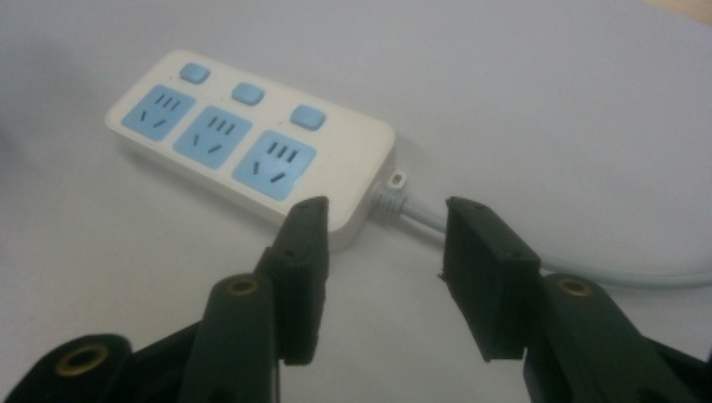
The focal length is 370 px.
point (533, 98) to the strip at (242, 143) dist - 0.181 m
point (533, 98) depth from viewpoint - 0.232 m
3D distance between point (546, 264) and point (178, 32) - 0.306 m
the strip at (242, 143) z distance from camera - 0.198 m
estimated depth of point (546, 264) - 0.181 m
